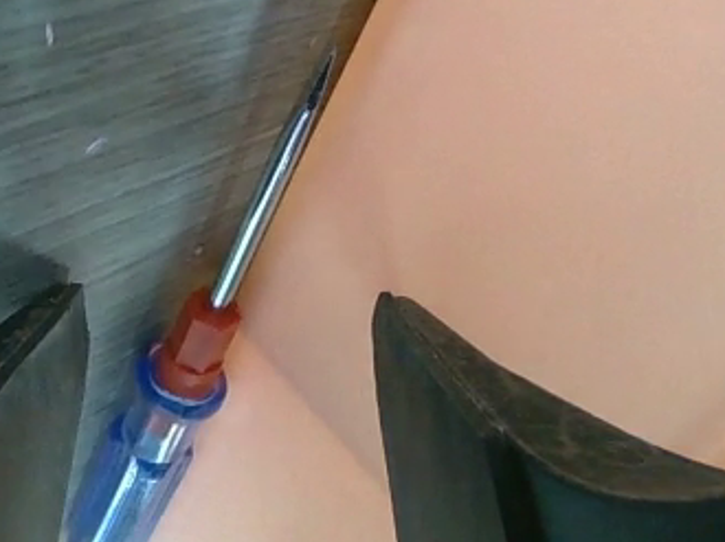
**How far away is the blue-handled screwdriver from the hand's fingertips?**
6.3 cm

